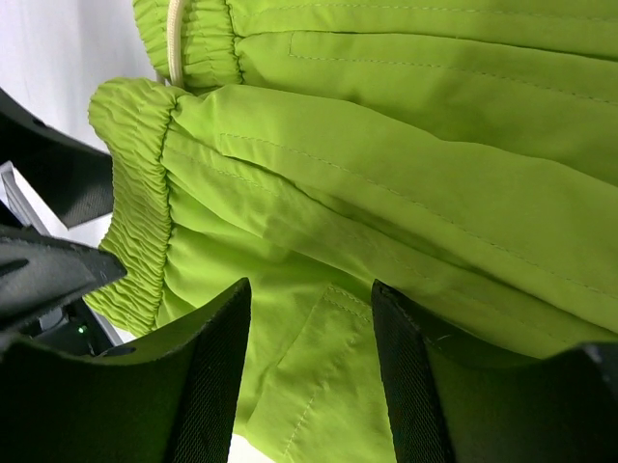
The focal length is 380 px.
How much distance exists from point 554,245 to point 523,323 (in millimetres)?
22

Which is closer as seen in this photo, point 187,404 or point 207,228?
point 187,404

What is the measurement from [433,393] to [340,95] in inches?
3.68

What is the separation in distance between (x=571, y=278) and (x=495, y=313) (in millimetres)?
20

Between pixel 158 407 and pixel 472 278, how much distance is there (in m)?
0.08

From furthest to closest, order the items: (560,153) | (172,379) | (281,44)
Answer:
(281,44) → (560,153) → (172,379)

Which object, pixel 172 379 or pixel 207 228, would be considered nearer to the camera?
pixel 172 379

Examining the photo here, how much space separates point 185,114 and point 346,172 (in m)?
0.08

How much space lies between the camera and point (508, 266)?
93 millimetres

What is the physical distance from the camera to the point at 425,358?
0.08 metres

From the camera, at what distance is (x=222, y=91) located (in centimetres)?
14.9

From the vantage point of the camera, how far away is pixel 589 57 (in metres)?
0.09

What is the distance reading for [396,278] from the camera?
115 millimetres

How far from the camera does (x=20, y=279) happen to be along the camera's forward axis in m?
0.17

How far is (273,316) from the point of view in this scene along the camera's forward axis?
0.15m

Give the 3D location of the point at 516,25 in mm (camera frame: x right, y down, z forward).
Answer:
(50, -47, 95)

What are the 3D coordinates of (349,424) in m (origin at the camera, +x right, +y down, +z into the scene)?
(0.012, 0.080, 0.139)

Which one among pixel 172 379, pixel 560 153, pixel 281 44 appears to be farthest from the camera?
pixel 281 44

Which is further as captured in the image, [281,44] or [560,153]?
[281,44]

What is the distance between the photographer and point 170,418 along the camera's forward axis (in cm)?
6.7

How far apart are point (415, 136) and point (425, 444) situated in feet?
0.26

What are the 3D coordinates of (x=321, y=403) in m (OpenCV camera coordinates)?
(0.002, 0.074, 0.143)

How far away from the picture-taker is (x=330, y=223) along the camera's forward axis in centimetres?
12.6
